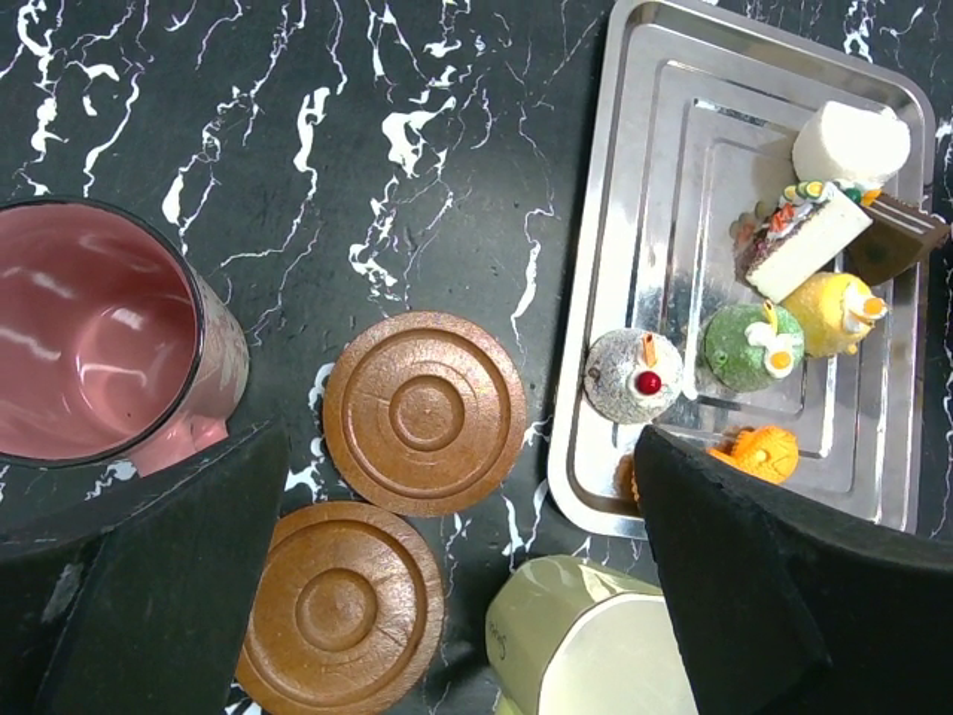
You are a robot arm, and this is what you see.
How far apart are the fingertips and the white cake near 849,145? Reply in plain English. Measured at the fingertips, my distance to the white cake near 849,145 is 356 mm.
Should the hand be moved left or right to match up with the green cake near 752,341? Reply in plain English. Aligning the TCP with the green cake near 752,341 requires a shift to the right.
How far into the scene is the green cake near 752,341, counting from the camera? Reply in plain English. As far as I can tell, the green cake near 752,341 is 333 mm from the camera.
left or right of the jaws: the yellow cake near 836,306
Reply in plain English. To line up with the yellow cake near 836,306, the gripper must shift right.
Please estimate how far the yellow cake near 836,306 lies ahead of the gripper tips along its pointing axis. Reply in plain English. The axial distance from the jaws to the yellow cake near 836,306 is 175 mm.
